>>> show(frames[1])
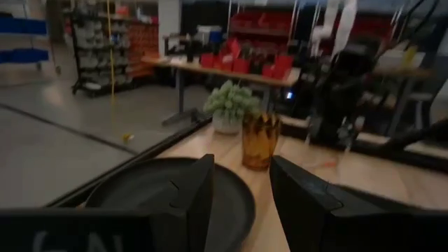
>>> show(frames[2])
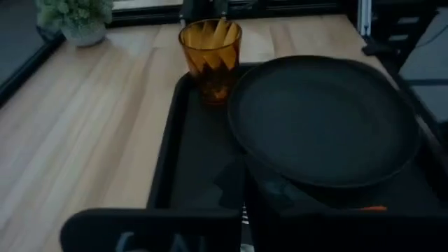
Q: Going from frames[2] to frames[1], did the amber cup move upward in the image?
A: No
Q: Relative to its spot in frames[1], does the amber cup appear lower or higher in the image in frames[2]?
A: Higher
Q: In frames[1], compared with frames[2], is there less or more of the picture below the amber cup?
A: Less
